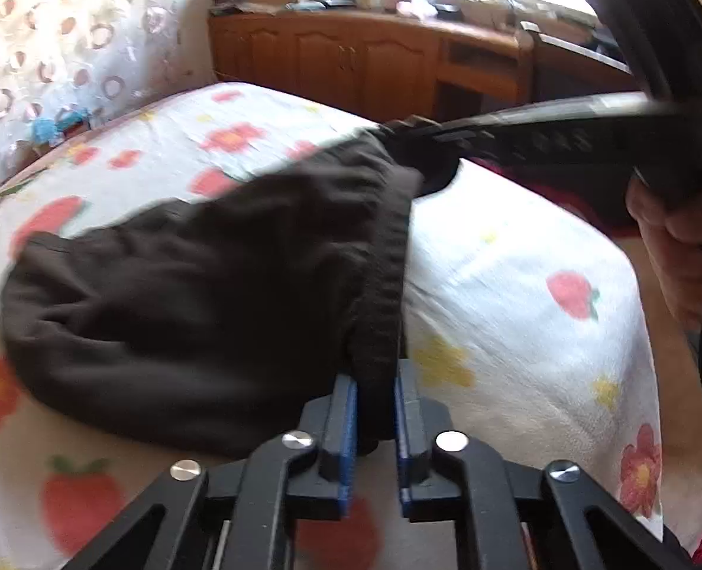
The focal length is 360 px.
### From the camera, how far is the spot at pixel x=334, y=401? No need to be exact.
Its depth is about 94mm.

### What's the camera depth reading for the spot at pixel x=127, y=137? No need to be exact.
Roughly 302mm.

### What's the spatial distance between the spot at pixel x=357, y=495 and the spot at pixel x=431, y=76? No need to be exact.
Approximately 1232mm.

